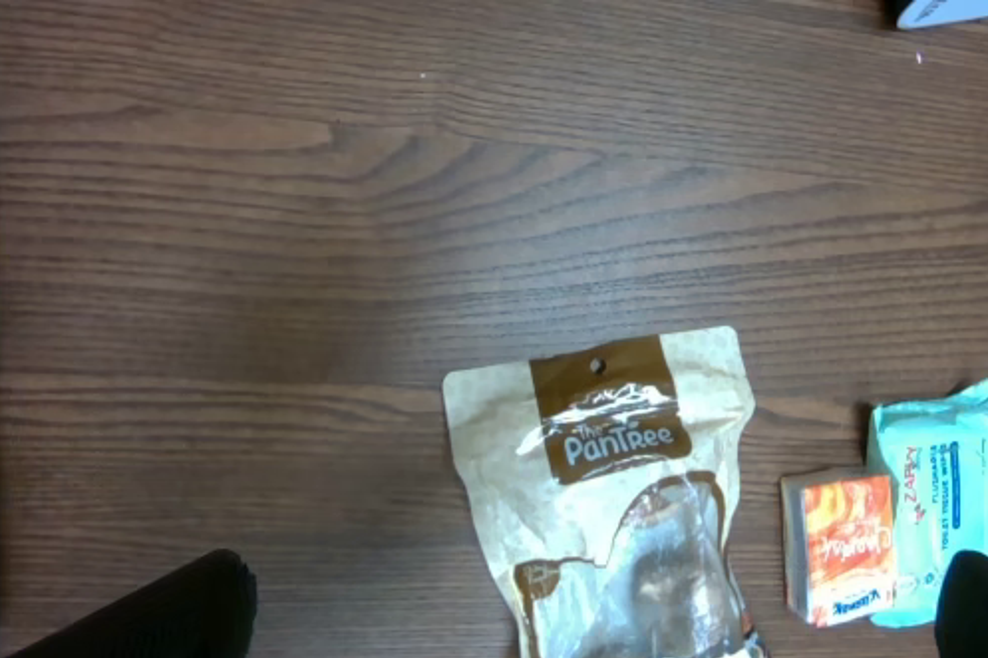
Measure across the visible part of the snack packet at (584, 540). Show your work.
Actual size ~ 12.7 cm
Opposite edges: (483, 553), (730, 523)
Size in the image = sqrt((730 - 483)**2 + (553 - 523)**2) = 249 px
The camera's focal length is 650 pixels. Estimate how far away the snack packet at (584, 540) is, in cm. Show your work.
Distance = focal length * actual size / size in the image = 650 * 12.7 / 249 = 33.2 cm
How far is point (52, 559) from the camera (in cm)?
28.7
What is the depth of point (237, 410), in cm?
29.9
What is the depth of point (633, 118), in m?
0.329
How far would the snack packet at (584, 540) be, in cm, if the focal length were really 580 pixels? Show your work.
Distance = focal length * actual size / size in the image = 580 * 12.7 / 249 = 29.6 cm
